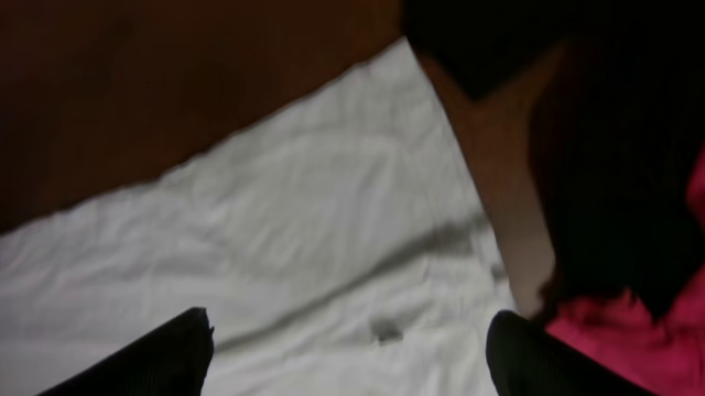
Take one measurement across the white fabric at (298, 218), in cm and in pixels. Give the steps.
Actual size ≈ 32.9 cm
Edge pixels: (46, 218), (483, 218)
Size in pixels = 483 − 46 = 437 px
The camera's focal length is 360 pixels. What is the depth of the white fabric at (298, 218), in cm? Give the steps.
Depth = focal length × actual size / size in pixels = 360 × 32.9 / 437 = 27.1 cm
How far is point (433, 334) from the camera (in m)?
0.252
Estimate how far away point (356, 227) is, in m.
0.251
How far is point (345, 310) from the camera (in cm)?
25.8
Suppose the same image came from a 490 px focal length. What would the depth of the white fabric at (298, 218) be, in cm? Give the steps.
Depth = focal length × actual size / size in pixels = 490 × 32.9 / 437 = 36.9 cm
